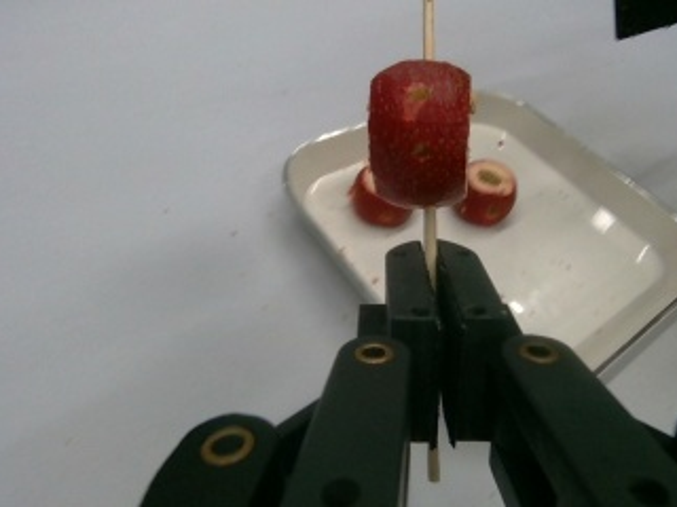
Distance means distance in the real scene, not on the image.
* **point-to-point distance the point at 231,309–the point at 529,60:** 28 cm
* **the point at 104,222 vs the point at 92,311 closest:** the point at 92,311
* **distance camera to the point at 231,309:** 18 cm
* **the point at 269,94 vs the point at 269,32 farther:** the point at 269,32
* **distance between the point at 269,94 and the point at 92,311:** 15 cm
* **measured depth of the point at 221,45:** 30 cm
* **the point at 269,32 to the point at 221,45 dist:** 4 cm
* **camera depth of the point at 529,60:** 32 cm
